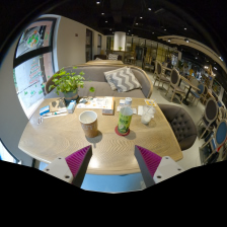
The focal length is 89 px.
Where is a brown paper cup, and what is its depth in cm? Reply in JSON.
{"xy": [89, 124], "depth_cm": 38.5}
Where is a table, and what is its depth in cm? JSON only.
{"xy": [61, 142], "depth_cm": 41.9}
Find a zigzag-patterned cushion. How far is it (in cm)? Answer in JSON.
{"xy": [123, 79], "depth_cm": 131.8}
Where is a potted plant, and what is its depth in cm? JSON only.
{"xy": [67, 83], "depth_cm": 57.3}
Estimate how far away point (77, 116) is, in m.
0.589
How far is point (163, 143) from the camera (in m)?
0.454
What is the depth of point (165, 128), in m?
0.547
